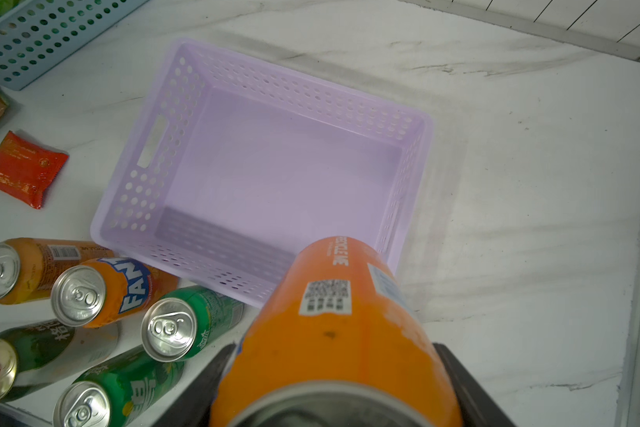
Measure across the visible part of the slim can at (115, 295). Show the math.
Real size ≈ 6.3 cm
Opposite edges: (101, 258), (124, 316)
Size in the image = sqrt((124 - 101)^2 + (316 - 258)^2) = 62 px
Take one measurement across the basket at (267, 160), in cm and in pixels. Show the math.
Real size ≈ 34.4 cm
Opposite edges: (127, 140), (407, 231)
Size in the image = sqrt((407 - 127)^2 + (231 - 140)^2) = 294 px
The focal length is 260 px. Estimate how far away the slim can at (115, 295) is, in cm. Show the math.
Depth = focal length * real size / size in the image = 260 * 6.3 / 62 = 26.4 cm
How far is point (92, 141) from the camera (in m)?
0.401
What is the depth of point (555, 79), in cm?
40.4
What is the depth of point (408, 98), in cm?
40.2
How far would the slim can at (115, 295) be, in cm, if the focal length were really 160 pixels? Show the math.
Depth = focal length * real size / size in the image = 160 * 6.3 / 62 = 16.3 cm
